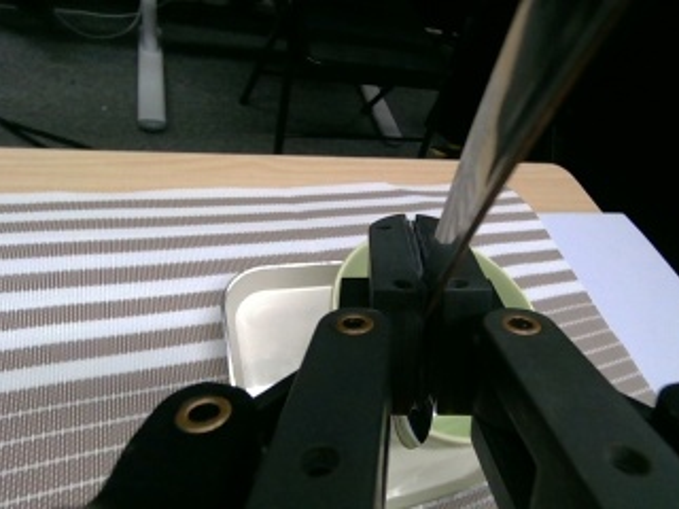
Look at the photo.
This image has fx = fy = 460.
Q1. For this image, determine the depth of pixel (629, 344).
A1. Roughly 34.8 centimeters.

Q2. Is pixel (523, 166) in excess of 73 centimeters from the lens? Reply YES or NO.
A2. NO

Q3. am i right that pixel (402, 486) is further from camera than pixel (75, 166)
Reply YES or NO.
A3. NO

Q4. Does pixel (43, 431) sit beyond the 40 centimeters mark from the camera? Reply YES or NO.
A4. NO

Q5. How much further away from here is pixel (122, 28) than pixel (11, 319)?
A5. Around 118.6 centimeters, I think.

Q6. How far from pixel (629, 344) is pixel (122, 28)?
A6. Best guess: 158.2 centimeters.

